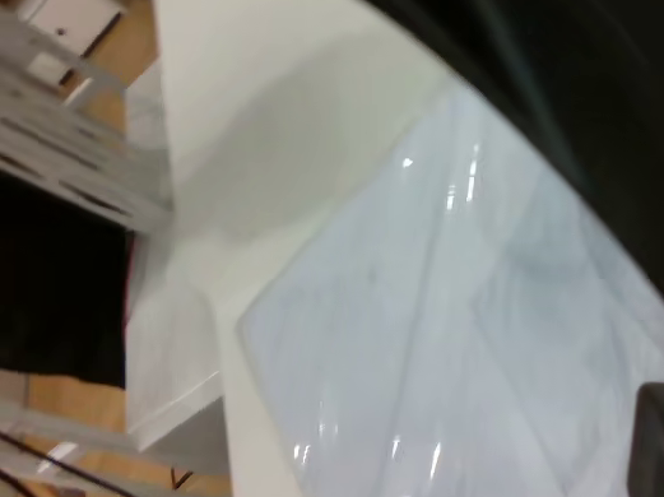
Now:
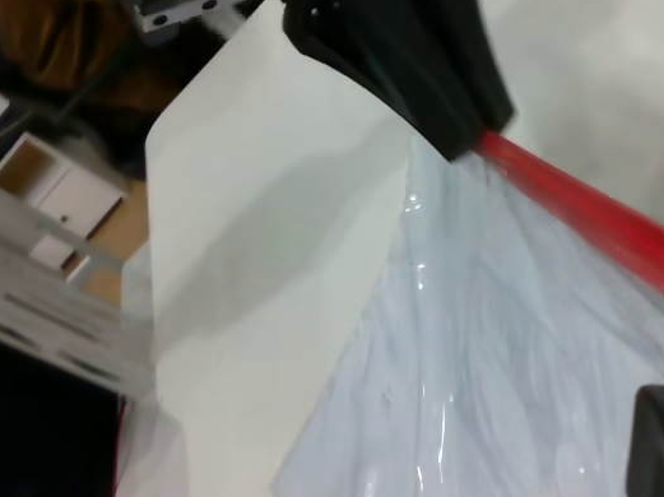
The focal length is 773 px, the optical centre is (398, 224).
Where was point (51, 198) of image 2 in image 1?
[45, 9]
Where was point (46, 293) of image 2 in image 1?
[45, 118]
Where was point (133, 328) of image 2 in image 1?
[139, 159]
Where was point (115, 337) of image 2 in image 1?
[121, 168]
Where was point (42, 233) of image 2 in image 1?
[37, 50]
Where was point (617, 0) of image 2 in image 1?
out of view
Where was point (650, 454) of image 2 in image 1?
on the gripper
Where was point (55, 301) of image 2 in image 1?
[55, 127]
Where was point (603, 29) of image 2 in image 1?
out of view
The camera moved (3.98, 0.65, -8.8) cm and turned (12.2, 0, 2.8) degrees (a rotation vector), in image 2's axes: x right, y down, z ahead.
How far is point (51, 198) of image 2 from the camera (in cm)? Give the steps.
Match in image 1: (45, 9)
Lens distortion: small
Without the rotation = (45, 9) rotated by (-12.2, 0, -2.8) degrees = (51, 195)
Disparity in y = 195 − 198 = -3 px, too small to triangulate
Estimated depth ≈ 310.4 cm
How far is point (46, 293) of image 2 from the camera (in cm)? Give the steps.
Match in image 1: (45, 118)
Lens distortion: small
Without the rotation = (45, 118) rotated by (-12.2, 0, -2.8) degrees = (46, 301)
Disparity in y = 301 − 293 = 8 px, too small to triangulate
Estimated depth ≈ 123.1 cm
